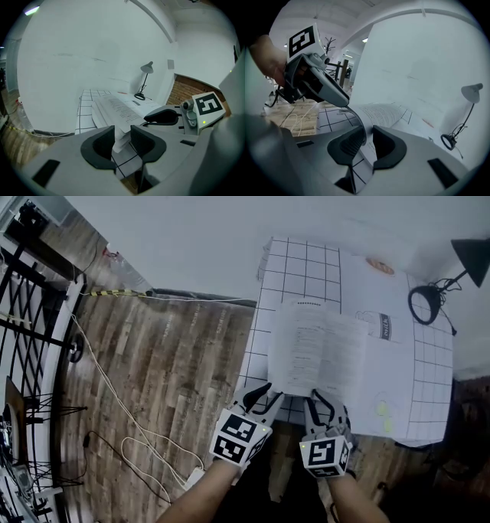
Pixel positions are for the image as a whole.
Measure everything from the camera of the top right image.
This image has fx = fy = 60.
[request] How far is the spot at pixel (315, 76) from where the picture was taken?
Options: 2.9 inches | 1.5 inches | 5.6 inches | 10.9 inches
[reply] 2.9 inches
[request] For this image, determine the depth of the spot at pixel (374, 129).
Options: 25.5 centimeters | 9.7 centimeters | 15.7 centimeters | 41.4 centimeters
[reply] 9.7 centimeters
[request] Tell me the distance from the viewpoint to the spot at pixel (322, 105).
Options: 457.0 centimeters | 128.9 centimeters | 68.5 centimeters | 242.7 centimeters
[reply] 128.9 centimeters
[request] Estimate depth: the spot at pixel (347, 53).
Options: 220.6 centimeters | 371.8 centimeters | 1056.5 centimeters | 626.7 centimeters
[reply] 371.8 centimeters
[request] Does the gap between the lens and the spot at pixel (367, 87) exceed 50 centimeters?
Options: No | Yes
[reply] Yes
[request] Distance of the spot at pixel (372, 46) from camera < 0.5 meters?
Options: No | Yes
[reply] No
